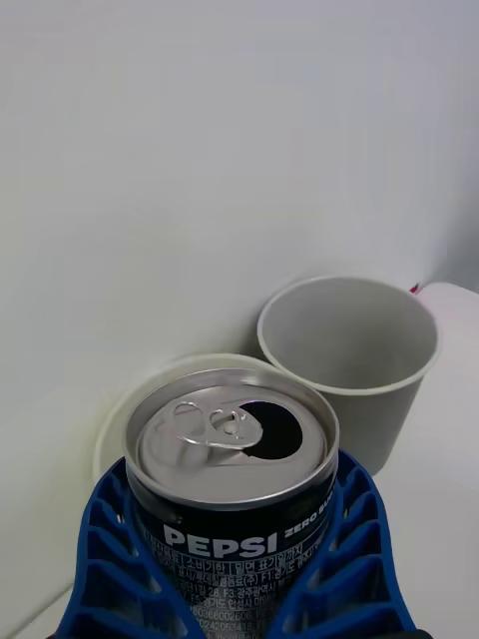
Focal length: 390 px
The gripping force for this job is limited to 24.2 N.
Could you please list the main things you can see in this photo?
I can see a black Pepsi can, blue gripper fingers, an empty gray round container, and a pale round object behind the can.
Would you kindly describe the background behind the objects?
A plain, whitish wall
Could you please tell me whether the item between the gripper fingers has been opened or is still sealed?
It has been opened.
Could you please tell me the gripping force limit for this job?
The gripping force limit is 24.2 N.
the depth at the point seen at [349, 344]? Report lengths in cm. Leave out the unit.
57.8
